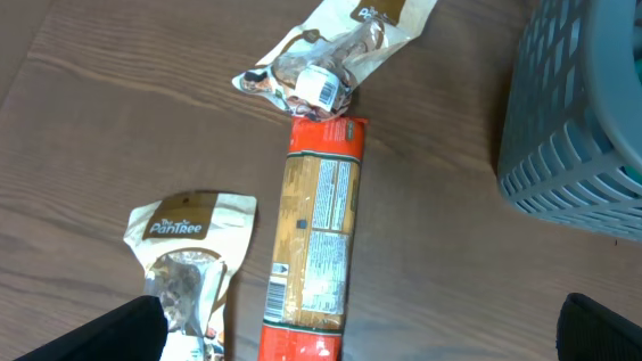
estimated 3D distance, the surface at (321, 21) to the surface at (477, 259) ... 350 mm.
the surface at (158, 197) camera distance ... 453 mm.
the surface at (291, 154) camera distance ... 419 mm.
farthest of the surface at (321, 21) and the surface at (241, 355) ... The surface at (321, 21).
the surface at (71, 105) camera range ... 496 mm.
